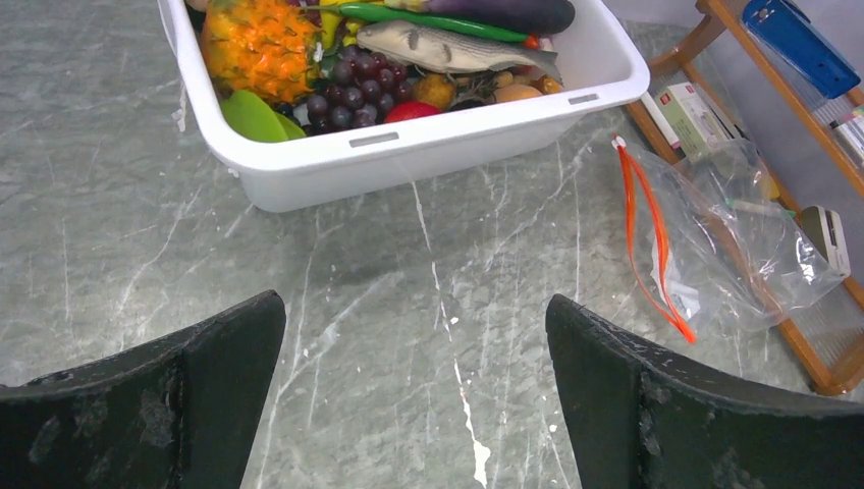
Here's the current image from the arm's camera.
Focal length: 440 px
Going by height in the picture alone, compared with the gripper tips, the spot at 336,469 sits lower.
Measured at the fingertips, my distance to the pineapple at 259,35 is 0.33 m.
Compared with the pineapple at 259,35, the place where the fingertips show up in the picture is lower.
